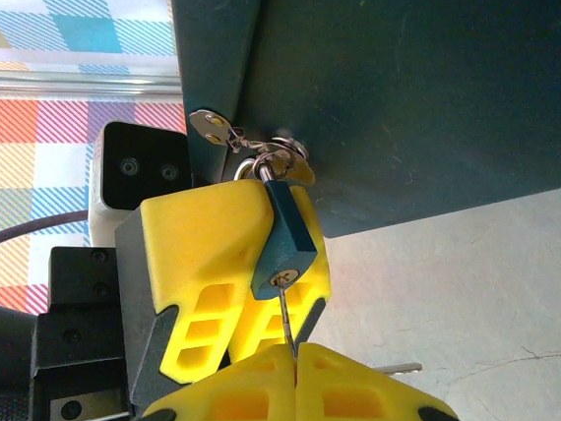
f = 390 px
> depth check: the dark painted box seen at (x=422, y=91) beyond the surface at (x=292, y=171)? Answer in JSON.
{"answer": false}
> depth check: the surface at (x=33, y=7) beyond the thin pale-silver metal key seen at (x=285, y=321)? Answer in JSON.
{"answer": true}
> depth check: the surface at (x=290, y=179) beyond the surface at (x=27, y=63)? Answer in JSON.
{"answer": false}
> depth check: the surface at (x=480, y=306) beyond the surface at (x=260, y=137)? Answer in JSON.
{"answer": true}
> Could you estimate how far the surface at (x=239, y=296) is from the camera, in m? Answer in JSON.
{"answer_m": 0.103}
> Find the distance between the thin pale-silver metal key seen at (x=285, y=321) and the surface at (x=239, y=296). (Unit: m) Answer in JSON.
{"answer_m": 0.014}
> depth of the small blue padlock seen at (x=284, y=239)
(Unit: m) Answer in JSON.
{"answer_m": 0.095}
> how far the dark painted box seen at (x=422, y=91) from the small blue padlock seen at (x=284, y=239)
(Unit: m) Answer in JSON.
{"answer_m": 0.049}
